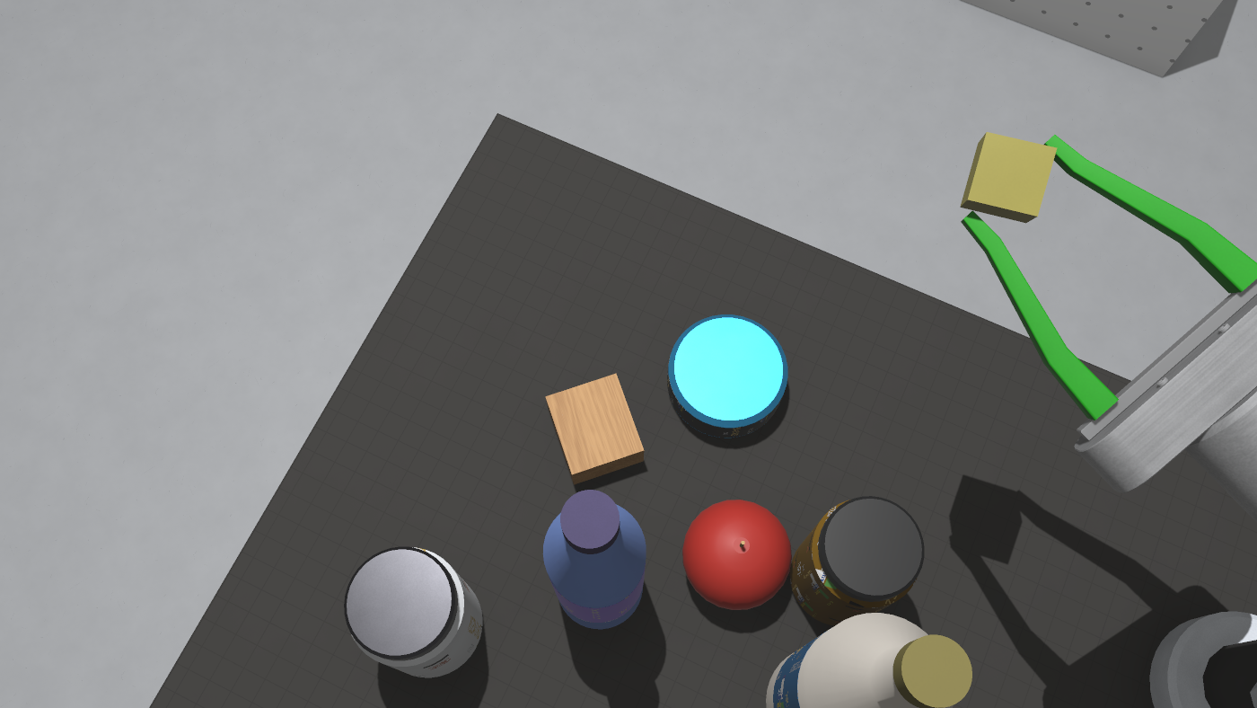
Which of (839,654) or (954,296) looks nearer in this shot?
(839,654)

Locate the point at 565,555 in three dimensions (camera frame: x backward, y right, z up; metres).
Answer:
(-0.632, -0.035, -0.111)

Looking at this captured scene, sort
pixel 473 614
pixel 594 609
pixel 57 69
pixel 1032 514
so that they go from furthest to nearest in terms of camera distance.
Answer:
1. pixel 57 69
2. pixel 1032 514
3. pixel 473 614
4. pixel 594 609

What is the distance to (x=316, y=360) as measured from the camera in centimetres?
176.7

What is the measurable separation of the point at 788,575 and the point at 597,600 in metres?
0.195

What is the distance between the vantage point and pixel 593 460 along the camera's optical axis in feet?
2.612

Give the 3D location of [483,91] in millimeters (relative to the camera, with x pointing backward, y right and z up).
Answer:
(-1927, -243, 440)

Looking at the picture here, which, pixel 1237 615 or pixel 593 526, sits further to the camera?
pixel 1237 615

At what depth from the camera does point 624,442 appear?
0.801m

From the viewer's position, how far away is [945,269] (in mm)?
1821

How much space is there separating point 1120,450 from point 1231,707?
0.321m

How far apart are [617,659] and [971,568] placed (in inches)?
10.03

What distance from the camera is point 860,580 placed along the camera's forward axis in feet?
2.214

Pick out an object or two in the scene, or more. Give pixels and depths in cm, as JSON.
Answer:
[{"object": "bottle", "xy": [873, 668], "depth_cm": 54.6}]

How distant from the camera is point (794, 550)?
80.6 cm

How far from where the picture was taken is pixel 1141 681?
777mm

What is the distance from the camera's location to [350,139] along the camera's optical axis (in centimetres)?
189.6

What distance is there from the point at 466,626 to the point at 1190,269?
1.516 m
